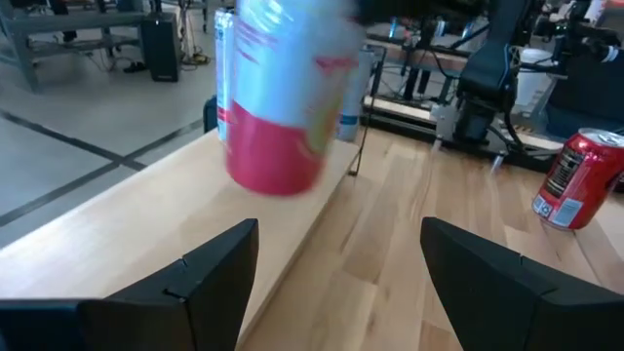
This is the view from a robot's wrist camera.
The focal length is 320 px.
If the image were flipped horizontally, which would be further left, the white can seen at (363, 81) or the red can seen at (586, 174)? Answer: The red can
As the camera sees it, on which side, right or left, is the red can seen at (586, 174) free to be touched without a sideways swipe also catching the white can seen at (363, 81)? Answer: Right
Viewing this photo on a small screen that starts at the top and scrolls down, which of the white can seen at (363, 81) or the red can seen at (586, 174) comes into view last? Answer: The red can
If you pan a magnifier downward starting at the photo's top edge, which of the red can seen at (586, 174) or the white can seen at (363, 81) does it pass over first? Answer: The white can
